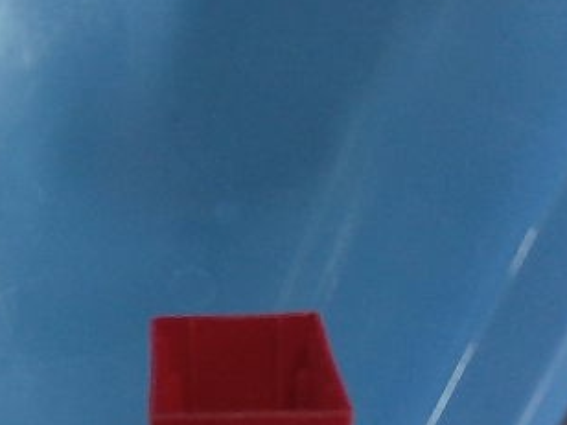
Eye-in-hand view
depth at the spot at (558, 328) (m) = 0.291
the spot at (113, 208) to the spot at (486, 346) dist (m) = 0.138
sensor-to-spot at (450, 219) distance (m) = 0.314
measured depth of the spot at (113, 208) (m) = 0.289
